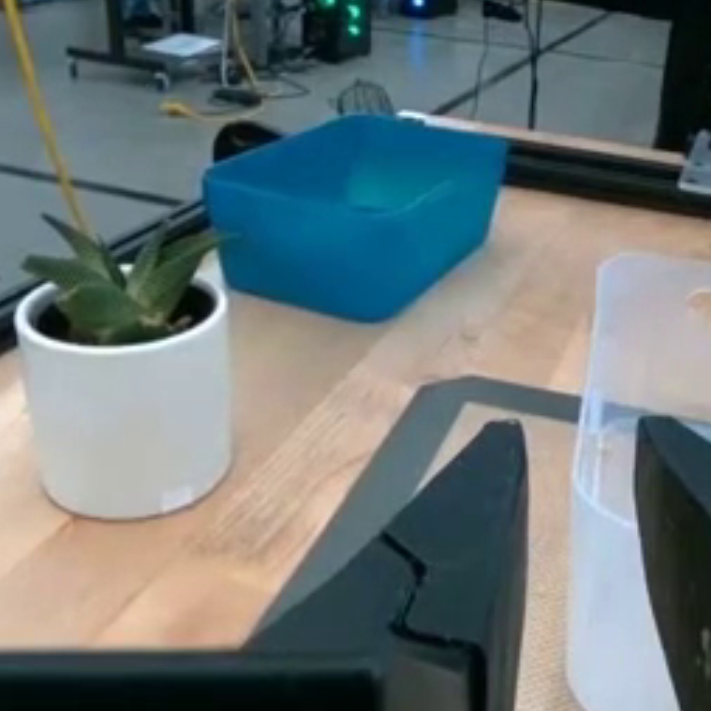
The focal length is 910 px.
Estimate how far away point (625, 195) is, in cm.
72.9
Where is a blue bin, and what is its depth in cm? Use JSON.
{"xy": [386, 234], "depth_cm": 50.2}
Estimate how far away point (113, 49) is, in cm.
358.1
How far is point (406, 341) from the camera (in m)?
0.498
